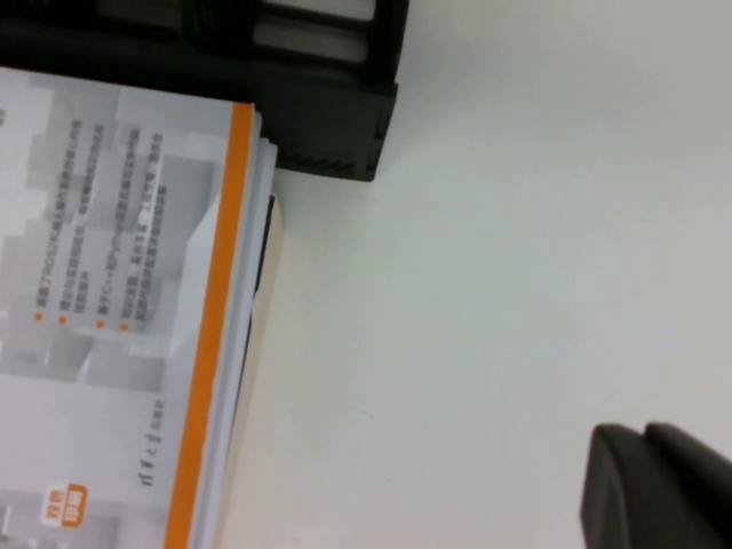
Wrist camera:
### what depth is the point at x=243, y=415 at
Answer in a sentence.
The point at x=243, y=415 lies at roughly 12.2 inches from the camera.

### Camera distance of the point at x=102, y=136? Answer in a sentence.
The camera is separated from the point at x=102, y=136 by 10.5 inches.

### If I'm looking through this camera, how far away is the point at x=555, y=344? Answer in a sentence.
The camera sees the point at x=555, y=344 at a depth of 13.5 inches.

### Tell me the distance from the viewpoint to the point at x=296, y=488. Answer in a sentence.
From where the picture was taken, the point at x=296, y=488 is about 12.4 inches away.

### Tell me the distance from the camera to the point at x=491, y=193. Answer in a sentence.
The range from the camera to the point at x=491, y=193 is 14.1 inches.

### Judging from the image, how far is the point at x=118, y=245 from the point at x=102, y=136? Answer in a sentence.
Between the point at x=118, y=245 and the point at x=102, y=136, the distance is 1.7 inches.

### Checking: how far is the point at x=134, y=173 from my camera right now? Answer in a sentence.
The point at x=134, y=173 appears at a camera distance of 10.5 inches.

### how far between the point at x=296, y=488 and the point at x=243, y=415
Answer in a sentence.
A straight line from the point at x=296, y=488 to the point at x=243, y=415 would be 1.7 inches long.

